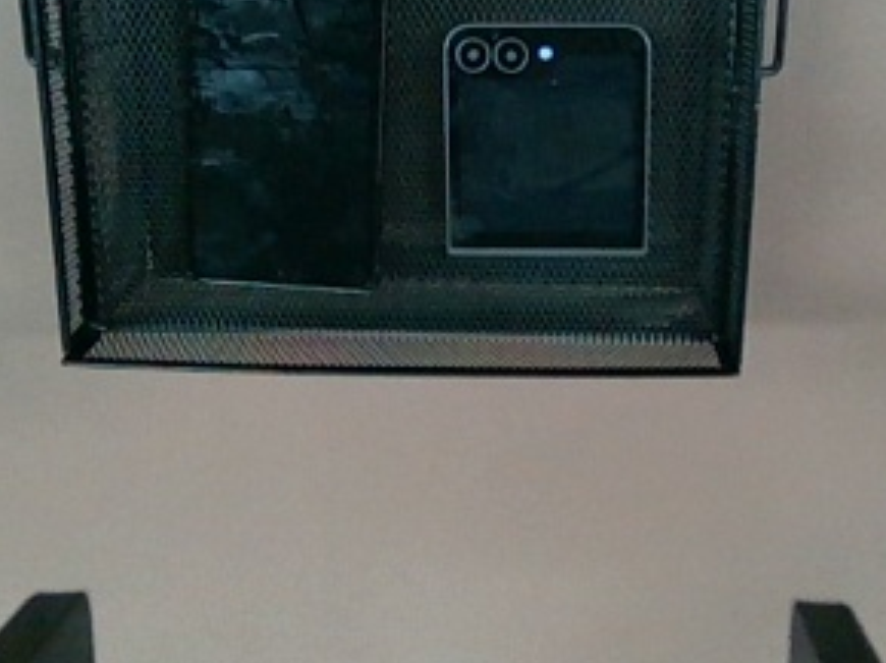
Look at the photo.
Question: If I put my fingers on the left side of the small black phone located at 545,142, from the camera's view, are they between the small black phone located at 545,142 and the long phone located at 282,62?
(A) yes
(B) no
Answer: (A) yes

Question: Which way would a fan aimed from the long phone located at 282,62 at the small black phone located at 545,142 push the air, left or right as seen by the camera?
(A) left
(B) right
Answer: (B) right

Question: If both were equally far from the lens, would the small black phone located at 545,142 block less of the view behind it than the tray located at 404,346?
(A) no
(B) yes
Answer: (B) yes

